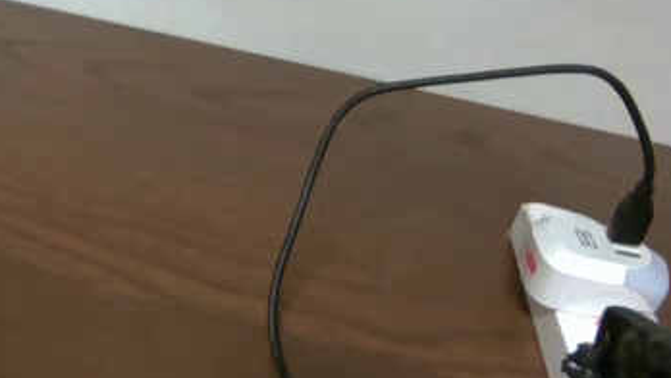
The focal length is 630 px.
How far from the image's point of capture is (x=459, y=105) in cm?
60.2

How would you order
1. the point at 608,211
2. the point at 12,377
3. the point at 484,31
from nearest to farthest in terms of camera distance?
the point at 12,377 < the point at 608,211 < the point at 484,31

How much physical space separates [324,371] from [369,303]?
5.6 centimetres

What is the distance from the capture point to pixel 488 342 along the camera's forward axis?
0.35 metres

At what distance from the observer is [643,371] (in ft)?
0.28

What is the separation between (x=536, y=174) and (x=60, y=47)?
0.43 m

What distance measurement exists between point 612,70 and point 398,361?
0.41 metres

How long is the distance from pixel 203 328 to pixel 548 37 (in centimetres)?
43.3

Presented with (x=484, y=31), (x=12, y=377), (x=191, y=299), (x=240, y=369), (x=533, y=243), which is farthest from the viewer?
(x=484, y=31)

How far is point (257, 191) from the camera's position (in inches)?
16.47

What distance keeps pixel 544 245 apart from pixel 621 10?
320mm

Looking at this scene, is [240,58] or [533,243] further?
[240,58]

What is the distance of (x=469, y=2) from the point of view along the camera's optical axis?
57.7 centimetres

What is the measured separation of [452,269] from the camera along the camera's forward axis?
0.40 metres

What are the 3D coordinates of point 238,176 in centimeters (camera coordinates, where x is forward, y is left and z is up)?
(42.9, 6.8, 0.9)

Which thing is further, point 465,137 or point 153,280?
point 465,137

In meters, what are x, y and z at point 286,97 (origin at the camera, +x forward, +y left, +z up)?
(0.543, 0.044, 0.080)

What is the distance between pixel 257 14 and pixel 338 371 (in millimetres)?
391

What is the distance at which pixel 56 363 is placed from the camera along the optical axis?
10.87 inches

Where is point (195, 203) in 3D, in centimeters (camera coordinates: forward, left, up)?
(39.4, 9.0, -0.9)

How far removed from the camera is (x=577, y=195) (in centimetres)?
50.1

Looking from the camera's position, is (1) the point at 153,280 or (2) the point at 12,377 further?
(1) the point at 153,280

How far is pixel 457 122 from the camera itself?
0.57 m
